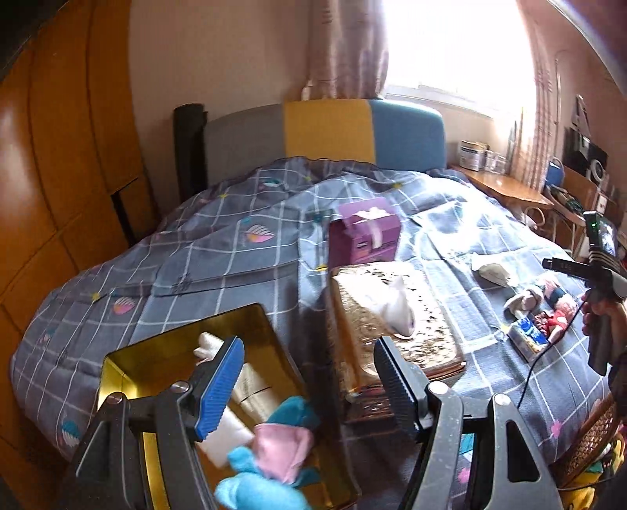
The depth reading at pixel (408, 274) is 276 mm.
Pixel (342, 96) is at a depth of 957 mm.
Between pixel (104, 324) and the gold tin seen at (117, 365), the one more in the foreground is the gold tin seen at (117, 365).
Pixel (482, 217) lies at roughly 568 mm from the camera.
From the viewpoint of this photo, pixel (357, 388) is 181 mm away.
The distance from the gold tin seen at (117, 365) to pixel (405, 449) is 421 mm.
